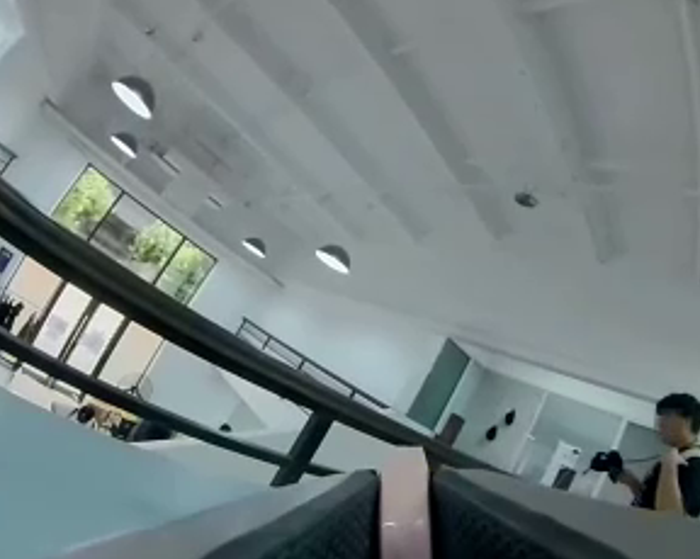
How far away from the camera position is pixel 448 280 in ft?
17.412

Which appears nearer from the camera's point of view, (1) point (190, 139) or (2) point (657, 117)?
(2) point (657, 117)

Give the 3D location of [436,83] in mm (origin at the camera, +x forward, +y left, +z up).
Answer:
(3236, -785, 1884)

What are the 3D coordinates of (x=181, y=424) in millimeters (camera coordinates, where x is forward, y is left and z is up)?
(784, 392, -325)

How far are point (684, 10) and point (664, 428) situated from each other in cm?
216.2

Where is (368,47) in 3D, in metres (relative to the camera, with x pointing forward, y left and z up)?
(3.083, -0.124, 2.131)

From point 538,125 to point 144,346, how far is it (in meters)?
8.011

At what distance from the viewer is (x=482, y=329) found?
14.789 feet

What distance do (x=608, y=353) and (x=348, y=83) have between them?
13.381ft

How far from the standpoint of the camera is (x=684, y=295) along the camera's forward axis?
9.393ft

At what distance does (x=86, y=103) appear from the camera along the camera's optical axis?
5679 mm

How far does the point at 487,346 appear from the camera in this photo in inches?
169.78

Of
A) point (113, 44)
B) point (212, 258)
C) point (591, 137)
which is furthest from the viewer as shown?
point (212, 258)

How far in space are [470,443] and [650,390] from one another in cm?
317.7

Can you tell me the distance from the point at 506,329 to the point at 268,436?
3.078 meters

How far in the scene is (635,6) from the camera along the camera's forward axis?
1.538m

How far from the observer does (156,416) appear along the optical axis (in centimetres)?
75.3

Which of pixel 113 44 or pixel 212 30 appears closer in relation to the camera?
pixel 212 30

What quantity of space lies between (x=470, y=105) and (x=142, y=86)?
319.6 cm

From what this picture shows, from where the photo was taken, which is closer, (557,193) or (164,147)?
(557,193)

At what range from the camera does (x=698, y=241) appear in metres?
2.332

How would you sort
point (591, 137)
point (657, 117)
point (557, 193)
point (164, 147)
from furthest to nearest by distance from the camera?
point (164, 147), point (557, 193), point (591, 137), point (657, 117)

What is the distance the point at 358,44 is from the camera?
10.675ft
